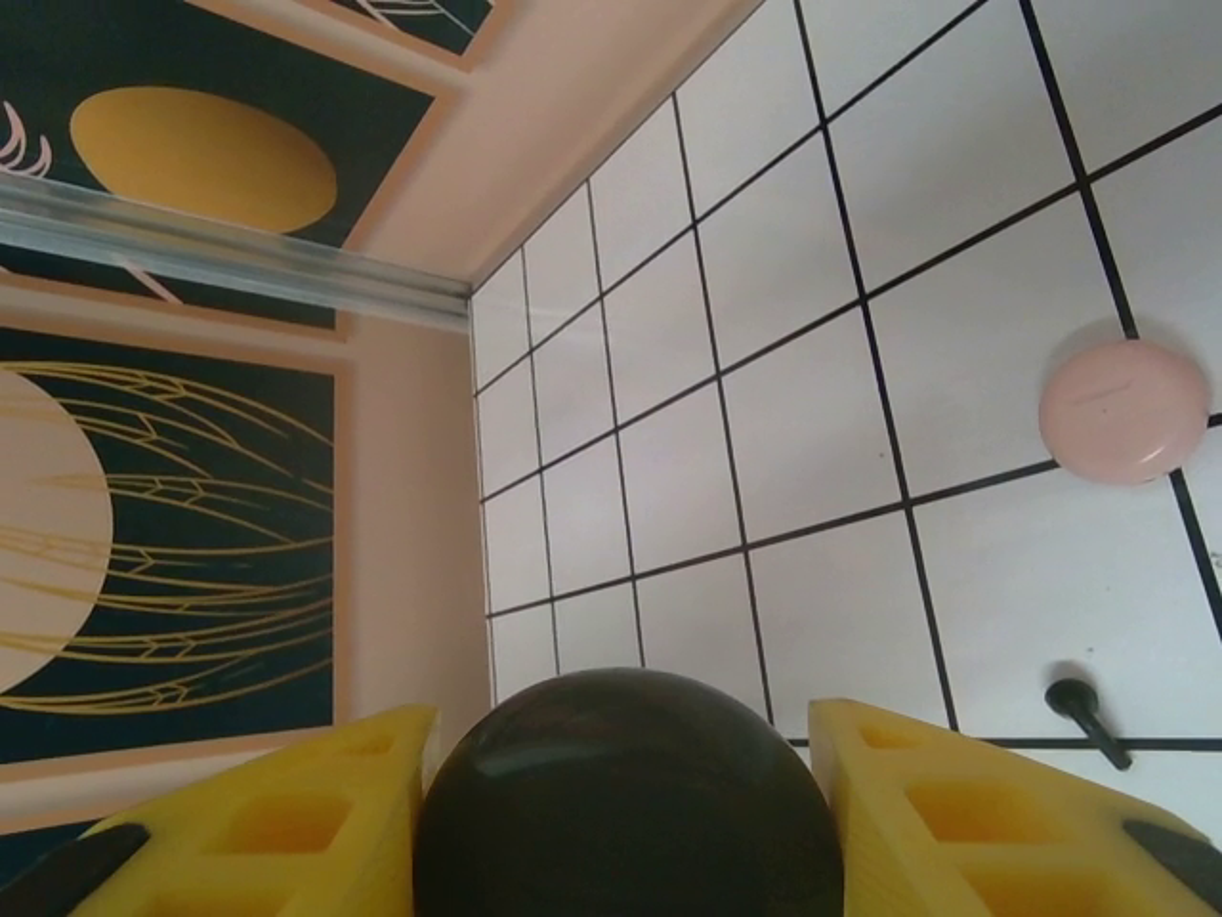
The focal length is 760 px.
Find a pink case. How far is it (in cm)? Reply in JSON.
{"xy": [1123, 409], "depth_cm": 24.9}
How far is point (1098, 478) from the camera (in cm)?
25.8
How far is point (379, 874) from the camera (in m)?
0.068
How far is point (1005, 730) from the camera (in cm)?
28.9
